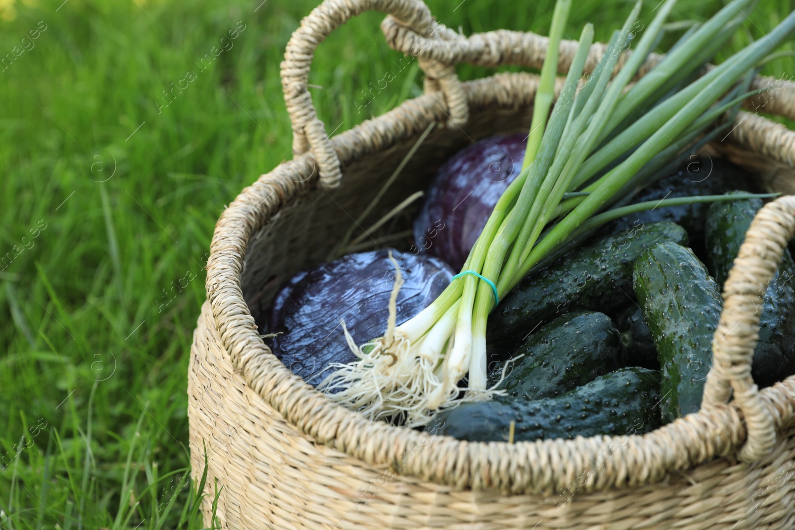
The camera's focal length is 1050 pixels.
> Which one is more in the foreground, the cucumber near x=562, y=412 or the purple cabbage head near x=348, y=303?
The cucumber
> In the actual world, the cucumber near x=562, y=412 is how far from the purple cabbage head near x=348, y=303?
162 mm
